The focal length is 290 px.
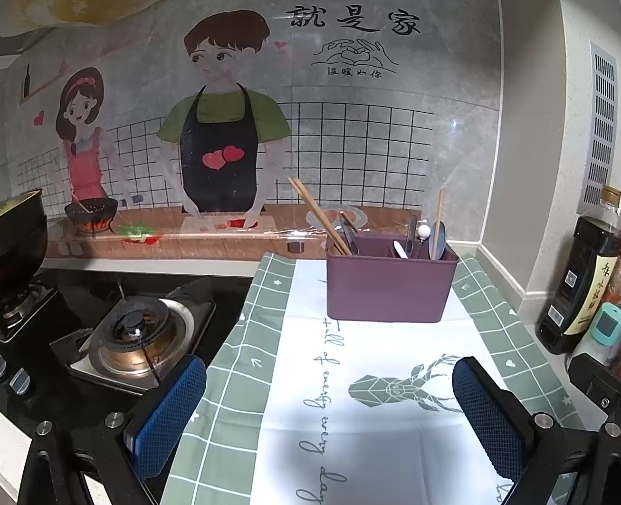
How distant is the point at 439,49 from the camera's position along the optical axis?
39.9cm

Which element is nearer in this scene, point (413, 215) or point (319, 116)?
point (319, 116)

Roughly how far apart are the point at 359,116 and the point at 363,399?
44.4 centimetres

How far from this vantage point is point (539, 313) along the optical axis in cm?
37.6

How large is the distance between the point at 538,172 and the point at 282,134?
441 mm

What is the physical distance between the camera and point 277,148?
1.671ft

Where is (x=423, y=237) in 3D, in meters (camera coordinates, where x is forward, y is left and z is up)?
(0.426, -0.172, 0.024)

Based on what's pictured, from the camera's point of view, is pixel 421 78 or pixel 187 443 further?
pixel 421 78

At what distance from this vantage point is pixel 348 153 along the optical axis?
0.51 m

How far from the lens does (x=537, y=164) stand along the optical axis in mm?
345

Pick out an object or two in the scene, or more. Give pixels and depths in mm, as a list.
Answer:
- knife [411, 237]: 439 mm
- purple utensil caddy [386, 288]: 391 mm
- gas stove [136, 333]: 339 mm

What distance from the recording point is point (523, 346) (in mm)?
331

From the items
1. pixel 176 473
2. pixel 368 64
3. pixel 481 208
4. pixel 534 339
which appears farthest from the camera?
pixel 481 208

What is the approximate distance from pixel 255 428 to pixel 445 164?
52.4 centimetres

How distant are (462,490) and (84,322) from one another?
23.13 inches

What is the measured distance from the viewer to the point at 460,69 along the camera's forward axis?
411 millimetres

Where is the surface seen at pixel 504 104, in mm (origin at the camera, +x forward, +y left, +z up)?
(417, -364, 293)

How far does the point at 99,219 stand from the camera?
1.937 ft
